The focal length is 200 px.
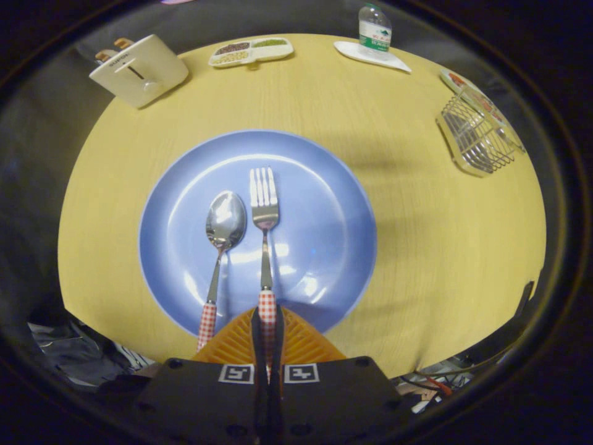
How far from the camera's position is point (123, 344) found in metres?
0.15

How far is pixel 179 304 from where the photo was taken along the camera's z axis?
15.5 cm

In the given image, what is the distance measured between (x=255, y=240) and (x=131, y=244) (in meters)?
0.17

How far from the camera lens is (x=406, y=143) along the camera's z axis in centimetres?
20.6

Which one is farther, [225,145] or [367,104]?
[367,104]

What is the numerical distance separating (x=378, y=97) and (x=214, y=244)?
1.014 feet

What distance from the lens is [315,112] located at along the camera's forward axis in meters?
0.22

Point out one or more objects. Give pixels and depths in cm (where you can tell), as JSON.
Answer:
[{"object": "wire cutlery holder", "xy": [476, 139]}, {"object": "fork", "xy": [264, 210], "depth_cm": 17.3}, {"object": "spoon", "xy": [224, 228], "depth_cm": 17.4}, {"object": "pale yellow wood-grain bench", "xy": [427, 246], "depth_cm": 18.1}]

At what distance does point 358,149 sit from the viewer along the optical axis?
0.20 metres

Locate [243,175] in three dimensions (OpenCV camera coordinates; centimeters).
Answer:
(-5.2, -5.5, 19.4)

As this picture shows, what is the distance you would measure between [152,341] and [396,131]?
432 mm

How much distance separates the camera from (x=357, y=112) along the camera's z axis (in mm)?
217

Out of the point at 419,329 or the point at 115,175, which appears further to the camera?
the point at 115,175

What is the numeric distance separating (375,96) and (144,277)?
0.39 m

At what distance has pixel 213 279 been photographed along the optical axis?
0.16m

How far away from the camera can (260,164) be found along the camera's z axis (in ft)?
0.64

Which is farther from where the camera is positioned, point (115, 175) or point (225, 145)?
point (115, 175)

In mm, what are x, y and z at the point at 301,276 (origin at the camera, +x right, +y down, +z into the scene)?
(5, 54, 171)
